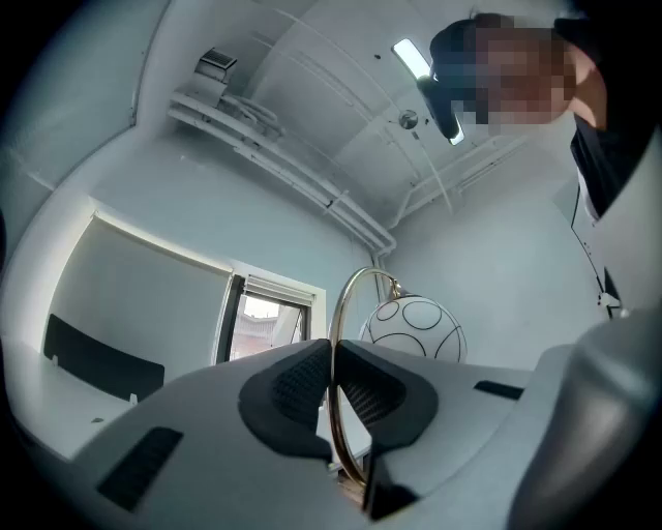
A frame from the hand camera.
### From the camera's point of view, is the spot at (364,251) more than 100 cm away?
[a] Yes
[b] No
a

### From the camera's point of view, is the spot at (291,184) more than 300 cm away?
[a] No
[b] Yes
a

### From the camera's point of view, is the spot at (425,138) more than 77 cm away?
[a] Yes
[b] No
a

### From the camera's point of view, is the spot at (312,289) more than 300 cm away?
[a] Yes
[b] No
b

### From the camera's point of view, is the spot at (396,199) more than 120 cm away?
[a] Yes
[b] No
a

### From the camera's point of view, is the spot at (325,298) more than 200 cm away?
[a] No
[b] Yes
a

